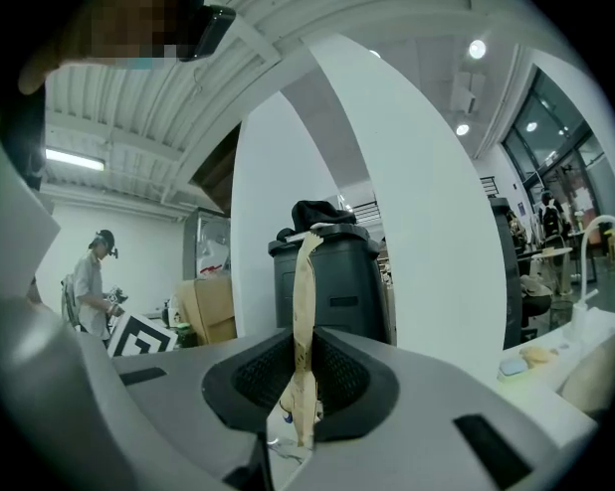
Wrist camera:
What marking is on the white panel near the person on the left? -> A black, square, maze-like marker pattern
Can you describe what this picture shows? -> A wide-angle view from a gripper holding a tan strip in its black jaws, inside a white-walled workspace with a dark bin, a cardboard box and people in the background.
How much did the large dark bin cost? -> I can't tell the bin's price from the photo.
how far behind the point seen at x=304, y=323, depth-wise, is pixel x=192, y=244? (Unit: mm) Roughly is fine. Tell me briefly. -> Looks like 1311 millimetres.
